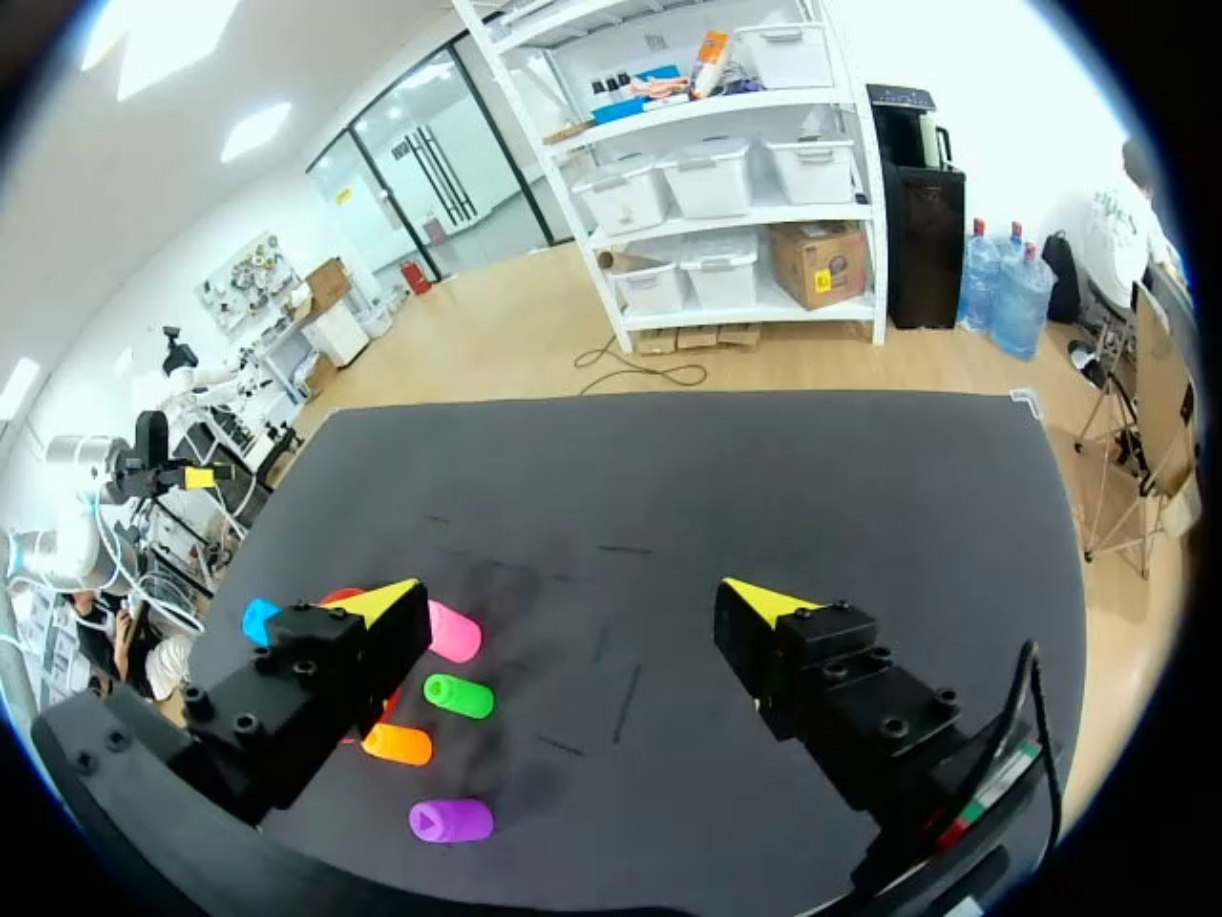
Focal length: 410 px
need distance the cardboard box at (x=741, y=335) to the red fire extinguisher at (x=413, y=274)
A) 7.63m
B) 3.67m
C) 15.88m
B
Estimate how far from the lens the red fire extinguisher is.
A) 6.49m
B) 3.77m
B
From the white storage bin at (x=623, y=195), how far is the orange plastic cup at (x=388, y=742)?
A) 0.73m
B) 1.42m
B
